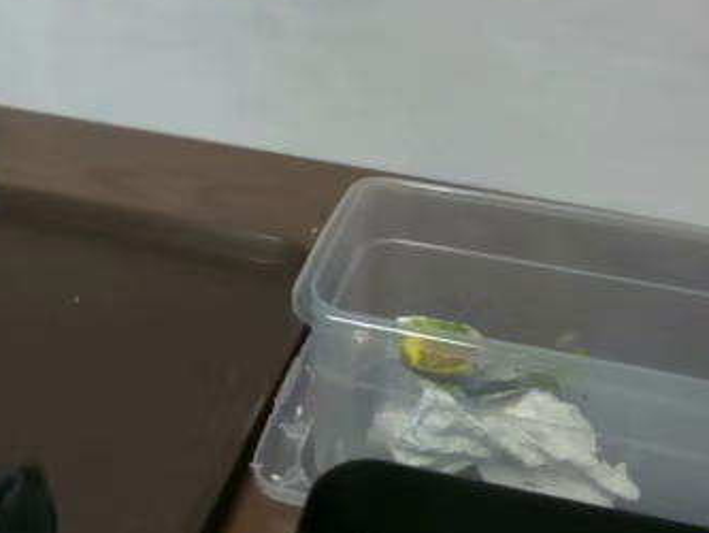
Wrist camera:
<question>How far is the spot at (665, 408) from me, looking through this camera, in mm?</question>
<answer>256 millimetres</answer>
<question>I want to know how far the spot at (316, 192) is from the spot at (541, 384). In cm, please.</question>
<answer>34.1 centimetres</answer>
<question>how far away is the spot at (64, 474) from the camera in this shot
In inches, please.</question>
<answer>12.0 inches</answer>
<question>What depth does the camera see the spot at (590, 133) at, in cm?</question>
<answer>55.8 centimetres</answer>
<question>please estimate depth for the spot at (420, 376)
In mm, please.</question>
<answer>273 millimetres</answer>
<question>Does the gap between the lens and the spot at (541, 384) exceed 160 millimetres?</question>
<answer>yes</answer>
